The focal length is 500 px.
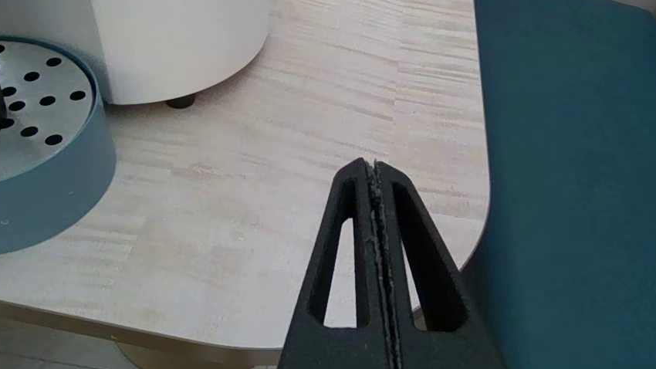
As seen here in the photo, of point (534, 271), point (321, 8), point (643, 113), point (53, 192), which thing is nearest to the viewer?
point (53, 192)

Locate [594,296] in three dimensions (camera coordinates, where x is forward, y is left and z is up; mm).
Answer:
(639, -346, -145)

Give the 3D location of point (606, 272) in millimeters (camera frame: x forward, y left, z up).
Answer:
(667, -376, -120)

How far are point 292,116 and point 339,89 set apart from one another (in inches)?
1.90

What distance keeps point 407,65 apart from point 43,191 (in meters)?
0.280

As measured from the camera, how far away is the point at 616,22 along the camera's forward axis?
3.745 feet

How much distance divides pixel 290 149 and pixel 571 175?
614 millimetres

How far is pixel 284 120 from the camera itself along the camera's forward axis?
343 mm

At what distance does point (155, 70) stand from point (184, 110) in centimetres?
4.1

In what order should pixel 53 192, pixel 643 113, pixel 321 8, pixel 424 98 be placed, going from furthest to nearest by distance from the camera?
pixel 643 113, pixel 321 8, pixel 424 98, pixel 53 192

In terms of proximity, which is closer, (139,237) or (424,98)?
(139,237)

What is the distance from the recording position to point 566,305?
0.623 m

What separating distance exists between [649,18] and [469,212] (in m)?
1.163

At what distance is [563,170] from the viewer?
2.591 ft

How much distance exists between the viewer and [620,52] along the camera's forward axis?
3.462ft

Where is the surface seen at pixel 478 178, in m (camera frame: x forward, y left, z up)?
(0.333, -0.101, 0.004)

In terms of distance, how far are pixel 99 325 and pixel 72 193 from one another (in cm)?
7.1

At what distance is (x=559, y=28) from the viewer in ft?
3.579

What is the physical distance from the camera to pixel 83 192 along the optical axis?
0.869 ft

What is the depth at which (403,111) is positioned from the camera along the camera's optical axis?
36.6cm

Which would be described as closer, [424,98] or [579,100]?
[424,98]

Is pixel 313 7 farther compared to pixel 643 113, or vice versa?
pixel 643 113

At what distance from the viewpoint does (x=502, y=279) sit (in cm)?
64.1
